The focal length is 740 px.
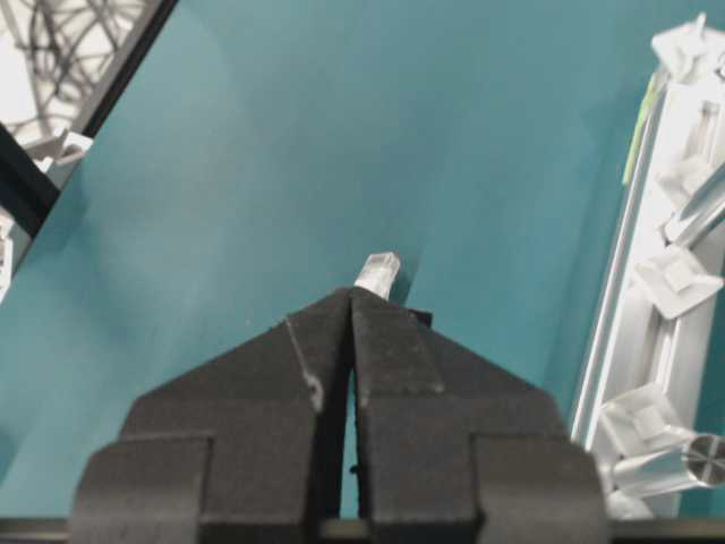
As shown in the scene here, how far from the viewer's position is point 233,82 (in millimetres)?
307

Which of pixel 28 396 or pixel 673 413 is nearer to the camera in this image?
pixel 673 413

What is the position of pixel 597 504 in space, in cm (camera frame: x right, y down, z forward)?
(2.2, 2.1, 6.9)

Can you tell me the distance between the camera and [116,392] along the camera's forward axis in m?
0.258

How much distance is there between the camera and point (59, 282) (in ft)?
0.898

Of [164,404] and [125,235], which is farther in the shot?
[125,235]

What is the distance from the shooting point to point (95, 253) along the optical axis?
0.278 m

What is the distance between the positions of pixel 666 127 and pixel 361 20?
0.439ft

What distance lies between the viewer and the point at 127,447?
7.4 centimetres

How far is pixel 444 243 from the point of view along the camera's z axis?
0.277 metres

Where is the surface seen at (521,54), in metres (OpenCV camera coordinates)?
(0.068, -0.095, 0.307)

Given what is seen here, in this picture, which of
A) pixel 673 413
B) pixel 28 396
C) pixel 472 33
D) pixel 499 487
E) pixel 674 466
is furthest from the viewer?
pixel 472 33

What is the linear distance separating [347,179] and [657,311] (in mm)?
123

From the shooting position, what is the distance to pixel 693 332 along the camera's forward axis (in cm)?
23.9

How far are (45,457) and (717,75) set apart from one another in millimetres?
271

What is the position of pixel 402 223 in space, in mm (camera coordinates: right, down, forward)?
(17, -22, 281)

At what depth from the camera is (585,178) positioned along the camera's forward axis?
284mm

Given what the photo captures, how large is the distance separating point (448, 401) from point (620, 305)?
18.3 centimetres

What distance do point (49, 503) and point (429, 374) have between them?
0.654ft

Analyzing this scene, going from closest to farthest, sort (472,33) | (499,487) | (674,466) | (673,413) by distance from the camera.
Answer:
(499,487), (674,466), (673,413), (472,33)

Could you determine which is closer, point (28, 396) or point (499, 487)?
point (499, 487)

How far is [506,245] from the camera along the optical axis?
0.276 m

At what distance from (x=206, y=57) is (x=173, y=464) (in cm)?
27.0
